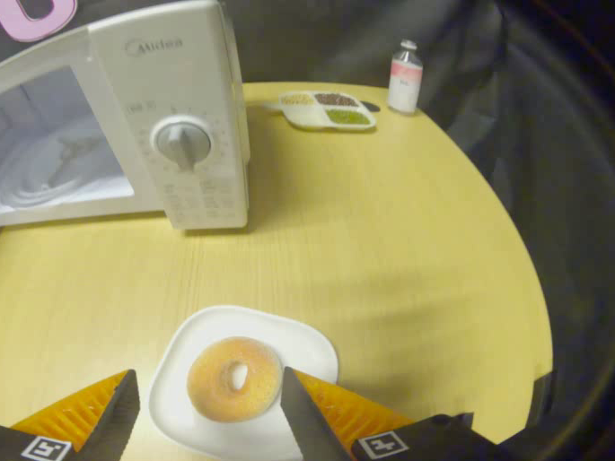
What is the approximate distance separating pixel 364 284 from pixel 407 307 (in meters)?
0.050

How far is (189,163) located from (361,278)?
19.0 cm

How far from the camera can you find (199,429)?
6.28 inches

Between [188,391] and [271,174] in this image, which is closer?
[188,391]

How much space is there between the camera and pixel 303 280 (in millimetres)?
263

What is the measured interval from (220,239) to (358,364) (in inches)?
7.55

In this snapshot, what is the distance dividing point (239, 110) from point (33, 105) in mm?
403

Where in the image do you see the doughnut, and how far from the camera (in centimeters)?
[234,379], 18.5 centimeters

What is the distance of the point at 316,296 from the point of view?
254 mm

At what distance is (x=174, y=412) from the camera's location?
0.165 meters

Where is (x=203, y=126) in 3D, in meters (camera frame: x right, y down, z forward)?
(-0.065, -0.084, 0.177)

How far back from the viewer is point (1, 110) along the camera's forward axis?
8.73 inches

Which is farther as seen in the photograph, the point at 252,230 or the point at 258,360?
the point at 252,230

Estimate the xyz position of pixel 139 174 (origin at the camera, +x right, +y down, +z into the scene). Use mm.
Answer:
(-155, -66, 236)

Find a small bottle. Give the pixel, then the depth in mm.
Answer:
(405,77), 440 mm

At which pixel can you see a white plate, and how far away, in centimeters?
(301, 345), 21.8 centimeters

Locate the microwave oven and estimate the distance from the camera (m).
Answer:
(171, 126), 0.168 m

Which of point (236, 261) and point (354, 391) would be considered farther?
point (236, 261)

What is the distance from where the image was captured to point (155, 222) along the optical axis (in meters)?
0.291

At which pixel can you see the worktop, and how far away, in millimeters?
[395, 268], 282 millimeters

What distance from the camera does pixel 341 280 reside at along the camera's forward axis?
0.267 metres

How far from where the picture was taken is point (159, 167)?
0.199 meters

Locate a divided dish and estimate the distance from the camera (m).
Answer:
(328, 109), 0.466 m
